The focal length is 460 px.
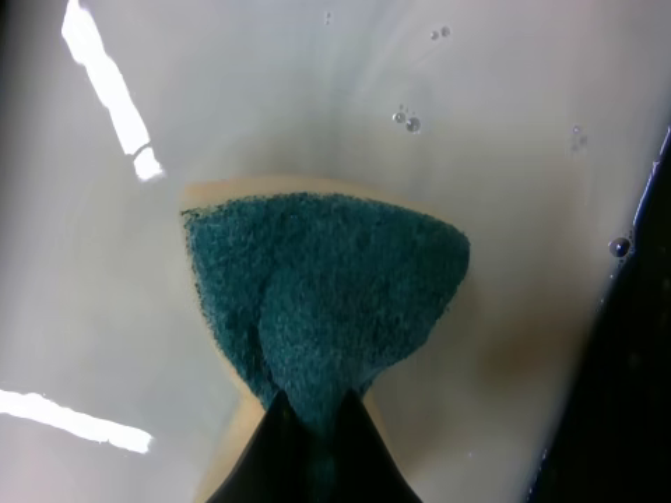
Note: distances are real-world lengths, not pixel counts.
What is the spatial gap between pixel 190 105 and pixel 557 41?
0.316 feet

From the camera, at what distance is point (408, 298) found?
10.4cm

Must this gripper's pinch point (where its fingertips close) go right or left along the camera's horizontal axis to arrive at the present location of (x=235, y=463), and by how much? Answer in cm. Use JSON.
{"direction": "left", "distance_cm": 2.4}

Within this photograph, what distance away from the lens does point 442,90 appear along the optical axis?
11.9 cm

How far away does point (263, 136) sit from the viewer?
116 millimetres

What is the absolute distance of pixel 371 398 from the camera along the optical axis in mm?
128

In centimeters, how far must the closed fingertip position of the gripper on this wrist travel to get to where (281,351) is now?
1.5

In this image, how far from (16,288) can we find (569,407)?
6.11 inches

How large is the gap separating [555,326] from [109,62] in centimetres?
13.8

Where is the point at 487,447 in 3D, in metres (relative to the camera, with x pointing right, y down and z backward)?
(0.044, 0.057, -0.133)

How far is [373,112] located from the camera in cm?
11.8

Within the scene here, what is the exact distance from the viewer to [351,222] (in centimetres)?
10.0

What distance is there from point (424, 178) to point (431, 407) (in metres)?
0.065

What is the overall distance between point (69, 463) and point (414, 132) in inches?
5.15

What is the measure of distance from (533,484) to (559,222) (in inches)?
3.05

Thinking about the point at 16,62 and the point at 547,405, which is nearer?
the point at 16,62

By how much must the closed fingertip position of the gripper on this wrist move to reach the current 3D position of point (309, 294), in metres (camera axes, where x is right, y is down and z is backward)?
(-0.001, -0.025, -0.002)

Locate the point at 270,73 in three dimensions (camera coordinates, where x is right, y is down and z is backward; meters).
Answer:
(-0.017, -0.045, -0.114)

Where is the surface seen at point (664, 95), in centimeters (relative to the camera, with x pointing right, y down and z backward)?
(8.8, -4.2, -12.4)

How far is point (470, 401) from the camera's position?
0.131 metres

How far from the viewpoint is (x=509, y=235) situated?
125mm

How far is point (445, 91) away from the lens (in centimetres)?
11.9

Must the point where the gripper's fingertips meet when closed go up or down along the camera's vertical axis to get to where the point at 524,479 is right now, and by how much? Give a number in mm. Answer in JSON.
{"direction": "down", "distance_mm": 34}
